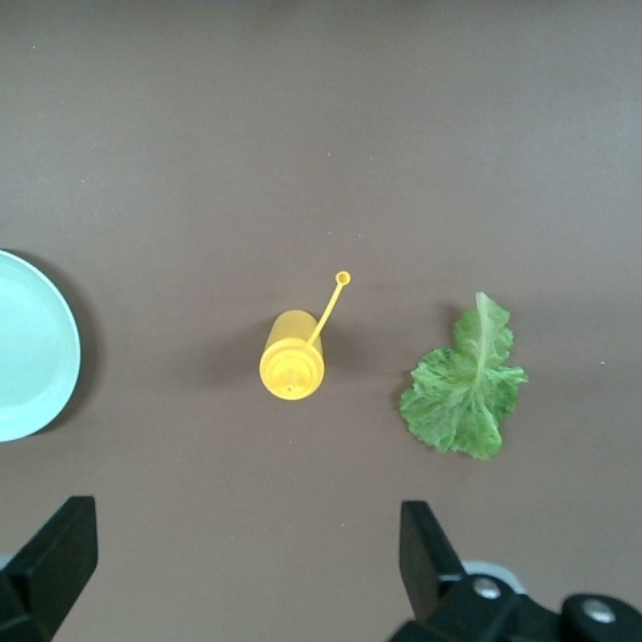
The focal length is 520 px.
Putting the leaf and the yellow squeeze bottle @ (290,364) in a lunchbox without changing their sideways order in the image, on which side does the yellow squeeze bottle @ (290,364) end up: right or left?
left
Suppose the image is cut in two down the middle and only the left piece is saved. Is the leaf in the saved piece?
no
